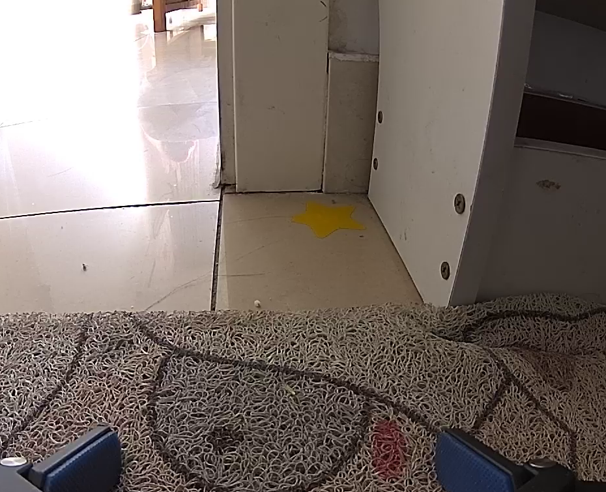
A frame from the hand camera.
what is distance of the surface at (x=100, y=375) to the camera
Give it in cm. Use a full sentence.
Looking through the camera, the surface at (x=100, y=375) is about 15.7cm away.
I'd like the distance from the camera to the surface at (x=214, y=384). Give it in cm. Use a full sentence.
The estimated depth of the surface at (x=214, y=384) from the camera is 15.9cm.
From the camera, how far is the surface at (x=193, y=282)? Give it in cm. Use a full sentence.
The distance from the camera to the surface at (x=193, y=282) is 21.7cm.
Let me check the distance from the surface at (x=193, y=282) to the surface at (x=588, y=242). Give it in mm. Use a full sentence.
The estimated distance from the surface at (x=588, y=242) to the surface at (x=193, y=282) is 173mm.
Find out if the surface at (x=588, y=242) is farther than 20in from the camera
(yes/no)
no
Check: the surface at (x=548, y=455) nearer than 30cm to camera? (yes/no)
yes
